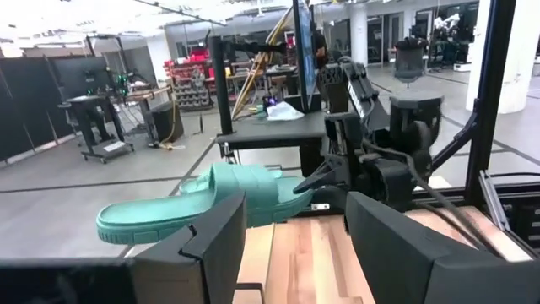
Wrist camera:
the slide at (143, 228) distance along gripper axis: 7.5 in
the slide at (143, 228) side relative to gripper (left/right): Left
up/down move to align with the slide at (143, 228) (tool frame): 5.8 in down
